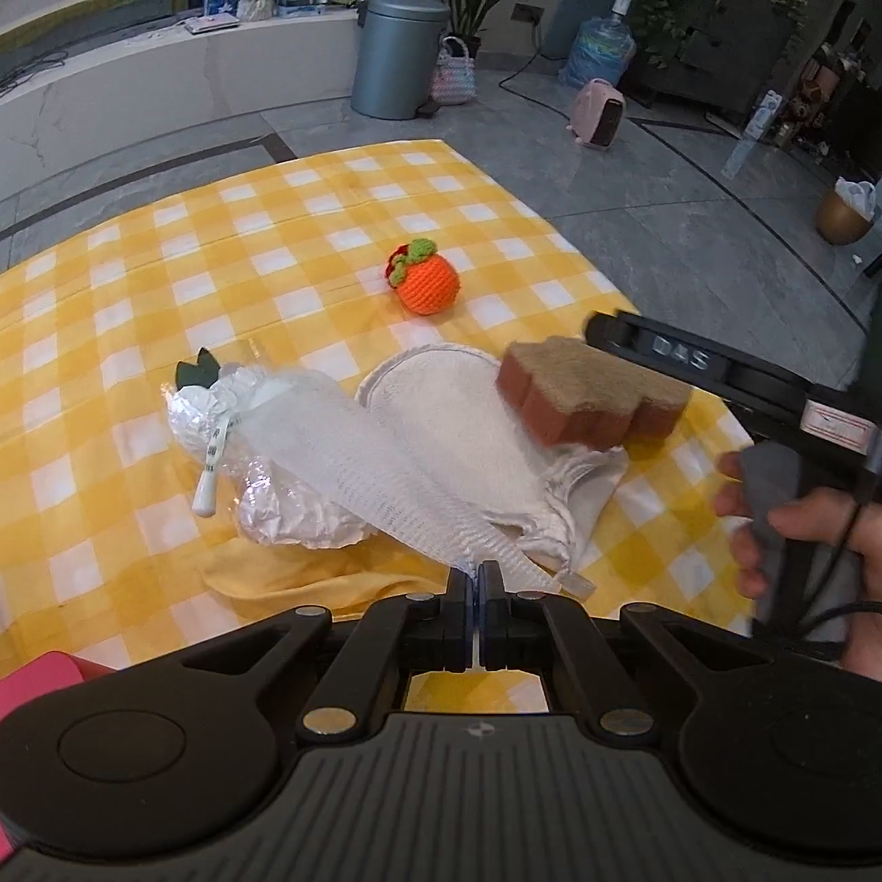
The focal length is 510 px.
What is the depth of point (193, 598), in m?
0.206
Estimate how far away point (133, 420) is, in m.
0.237
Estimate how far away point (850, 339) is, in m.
1.412
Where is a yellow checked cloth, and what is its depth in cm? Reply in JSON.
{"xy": [139, 285], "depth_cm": 28.2}
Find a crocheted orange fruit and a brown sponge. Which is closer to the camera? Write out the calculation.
Crocheted orange fruit: pixel (427, 285), depth ≈ 31.2 cm
Brown sponge: pixel (587, 401), depth ≈ 25.8 cm
Compare the depths: 25.8 < 31.2
Answer: brown sponge
